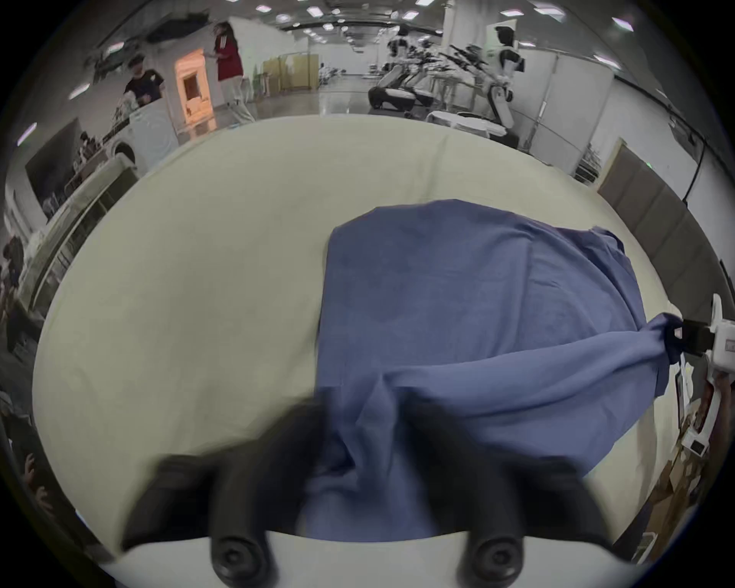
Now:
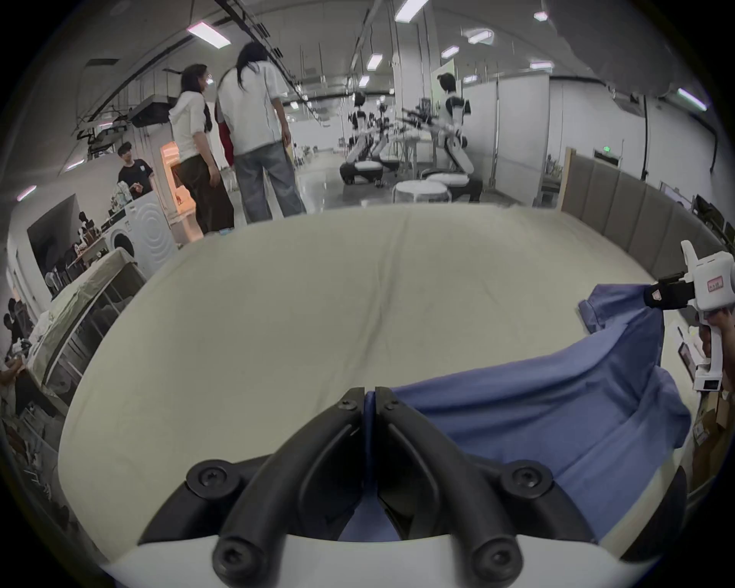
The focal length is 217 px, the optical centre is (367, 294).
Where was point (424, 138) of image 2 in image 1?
[466, 81]
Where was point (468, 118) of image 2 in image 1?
[519, 76]
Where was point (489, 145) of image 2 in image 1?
[533, 110]
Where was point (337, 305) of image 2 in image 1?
[364, 189]
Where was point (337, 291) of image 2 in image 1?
[365, 176]
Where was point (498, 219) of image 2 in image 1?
[539, 170]
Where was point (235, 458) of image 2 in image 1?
[194, 368]
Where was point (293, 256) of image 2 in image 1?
[313, 143]
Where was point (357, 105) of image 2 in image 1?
[400, 34]
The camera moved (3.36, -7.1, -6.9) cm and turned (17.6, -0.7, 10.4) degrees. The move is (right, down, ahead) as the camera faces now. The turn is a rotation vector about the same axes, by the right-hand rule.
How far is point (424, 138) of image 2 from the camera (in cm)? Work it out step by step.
In image 1: (466, 81)
Lens distortion: too large to triangulate
Depth by eye ≈ 283.4 cm
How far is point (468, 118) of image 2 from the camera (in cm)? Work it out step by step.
In image 1: (519, 76)
Lens distortion: too large to triangulate
Depth by eye ≈ 265.2 cm
